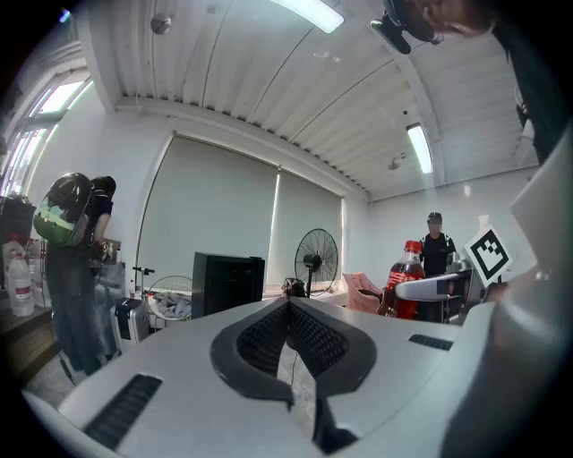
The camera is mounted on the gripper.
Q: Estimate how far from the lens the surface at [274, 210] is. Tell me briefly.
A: The depth is 2.17 metres.
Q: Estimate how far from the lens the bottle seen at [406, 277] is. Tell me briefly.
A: The depth is 0.16 metres.
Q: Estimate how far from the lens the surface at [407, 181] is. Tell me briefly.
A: The depth is 2.53 metres.
